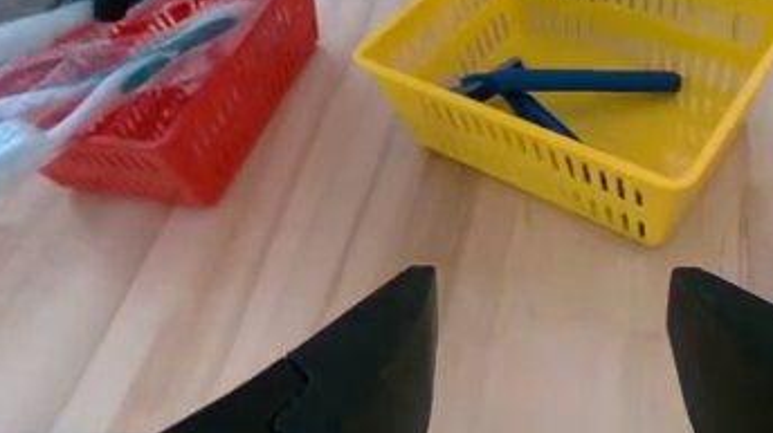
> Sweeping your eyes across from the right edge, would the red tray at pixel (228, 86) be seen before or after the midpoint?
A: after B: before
A: after
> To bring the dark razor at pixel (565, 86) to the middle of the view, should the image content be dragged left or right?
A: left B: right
A: left
